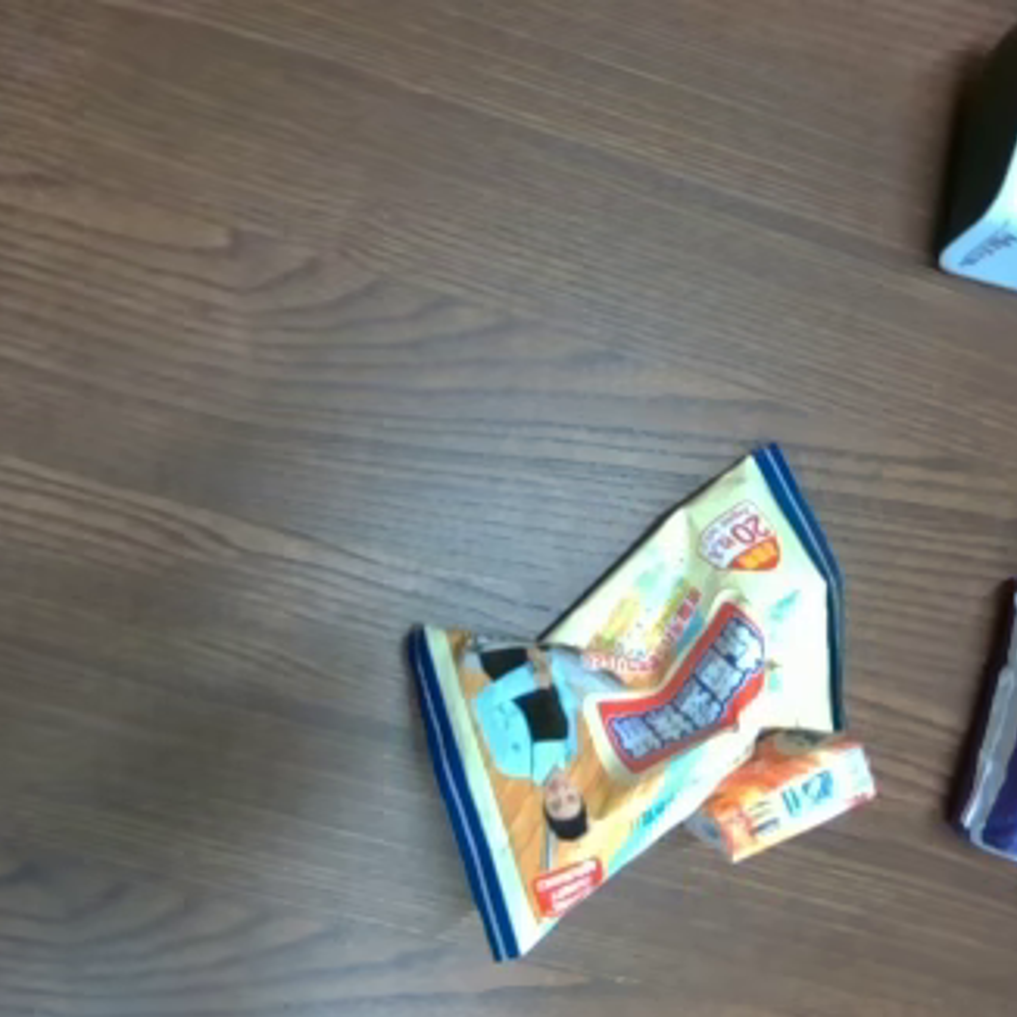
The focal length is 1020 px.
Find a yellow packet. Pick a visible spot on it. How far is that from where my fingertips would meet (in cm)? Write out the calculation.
Where the fingertips would meet: at (479, 922), depth ≈ 9.5 cm
Yellow packet: at (591, 722), depth ≈ 42.0 cm
Forward = object depth - fingertip depth = 42.0 - 9.5 = 32.5 cm
Right of the fingertips ≈ 4.3 cm
Down from the fingertips ≈ 3.2 cm
Straight-line distance = sqrt(forward^2 + right^2 + down^2) = sqrt(32.5^2 + 4.3^2 + 3.2^2) = 32.9 cm
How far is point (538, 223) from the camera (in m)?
0.473
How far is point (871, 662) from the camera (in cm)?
49.2
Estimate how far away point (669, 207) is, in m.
0.484
